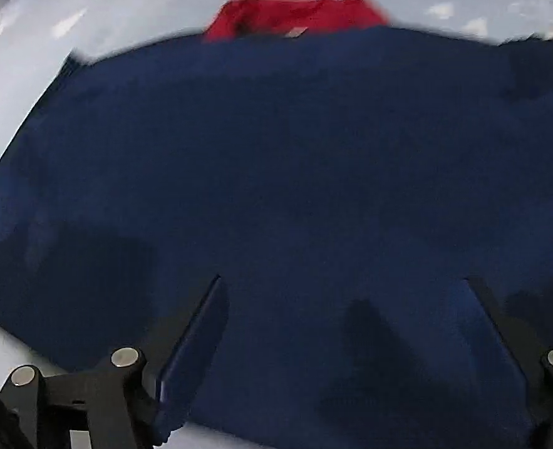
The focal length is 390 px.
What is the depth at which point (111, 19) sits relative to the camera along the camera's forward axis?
469mm

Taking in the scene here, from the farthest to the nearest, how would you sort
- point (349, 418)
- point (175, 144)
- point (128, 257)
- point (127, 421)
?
point (175, 144), point (128, 257), point (349, 418), point (127, 421)

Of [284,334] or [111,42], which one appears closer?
[284,334]

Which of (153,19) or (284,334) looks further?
(153,19)

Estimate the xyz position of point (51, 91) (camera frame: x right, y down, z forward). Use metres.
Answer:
(-0.249, -0.131, 0.347)

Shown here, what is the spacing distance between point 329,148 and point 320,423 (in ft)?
0.53

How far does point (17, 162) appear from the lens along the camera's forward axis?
312 millimetres

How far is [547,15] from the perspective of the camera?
0.28 m

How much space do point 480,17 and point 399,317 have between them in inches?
12.49

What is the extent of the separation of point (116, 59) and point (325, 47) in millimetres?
216

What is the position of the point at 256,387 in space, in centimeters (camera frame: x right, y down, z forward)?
(-1.2, 8.1, 18.0)

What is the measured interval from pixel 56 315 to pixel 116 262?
62 mm

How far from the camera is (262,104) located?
266mm

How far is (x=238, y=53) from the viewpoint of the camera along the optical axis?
30.0cm

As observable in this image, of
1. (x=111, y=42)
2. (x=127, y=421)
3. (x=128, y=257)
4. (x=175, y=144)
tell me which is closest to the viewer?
(x=127, y=421)

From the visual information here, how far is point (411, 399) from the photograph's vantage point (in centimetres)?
15.8

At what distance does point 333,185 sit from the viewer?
227 millimetres

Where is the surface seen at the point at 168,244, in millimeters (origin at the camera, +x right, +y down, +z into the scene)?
(-67, 13, 233)

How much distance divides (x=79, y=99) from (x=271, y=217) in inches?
9.32

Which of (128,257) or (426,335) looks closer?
(426,335)

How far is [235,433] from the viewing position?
6.97 inches

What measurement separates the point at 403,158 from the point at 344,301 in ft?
0.31

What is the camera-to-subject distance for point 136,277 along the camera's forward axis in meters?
0.23
